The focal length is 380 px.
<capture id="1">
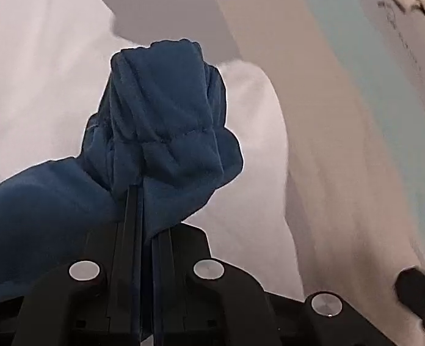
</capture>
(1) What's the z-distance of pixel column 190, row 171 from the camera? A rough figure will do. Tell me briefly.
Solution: 11 centimeters.
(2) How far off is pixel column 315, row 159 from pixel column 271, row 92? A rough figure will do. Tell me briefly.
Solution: I'd say 9 centimeters.
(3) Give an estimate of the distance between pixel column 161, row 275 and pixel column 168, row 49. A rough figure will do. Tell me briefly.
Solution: It comes to 7 centimeters.
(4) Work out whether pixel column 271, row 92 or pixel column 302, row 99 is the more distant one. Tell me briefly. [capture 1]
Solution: The farther one is pixel column 302, row 99.
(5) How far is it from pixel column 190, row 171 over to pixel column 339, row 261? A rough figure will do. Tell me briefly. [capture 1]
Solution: Around 22 centimeters, point to point.
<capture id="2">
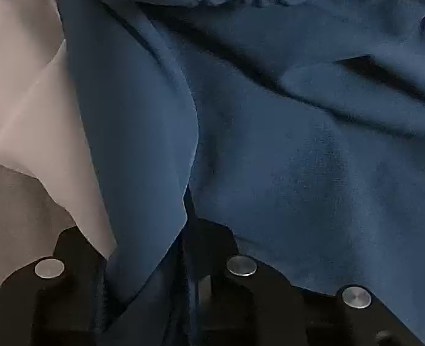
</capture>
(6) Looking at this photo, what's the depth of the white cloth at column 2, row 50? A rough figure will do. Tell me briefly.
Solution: 9 centimeters.
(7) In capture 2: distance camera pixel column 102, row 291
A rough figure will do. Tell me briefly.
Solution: Estimated at 8 centimeters.
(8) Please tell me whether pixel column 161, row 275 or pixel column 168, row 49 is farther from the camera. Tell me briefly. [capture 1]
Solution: Pixel column 168, row 49 is farther.
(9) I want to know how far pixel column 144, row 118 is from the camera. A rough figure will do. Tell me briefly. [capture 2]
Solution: About 9 centimeters.
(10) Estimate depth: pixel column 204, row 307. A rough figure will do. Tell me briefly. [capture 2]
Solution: I'd estimate 8 centimeters.
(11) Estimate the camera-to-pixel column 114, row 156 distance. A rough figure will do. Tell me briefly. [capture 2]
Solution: Maybe 9 centimeters.
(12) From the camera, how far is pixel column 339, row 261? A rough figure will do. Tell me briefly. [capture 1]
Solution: The camera is 29 centimeters from pixel column 339, row 261.
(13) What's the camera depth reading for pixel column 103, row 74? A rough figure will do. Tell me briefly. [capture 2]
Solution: 9 centimeters, roughly.
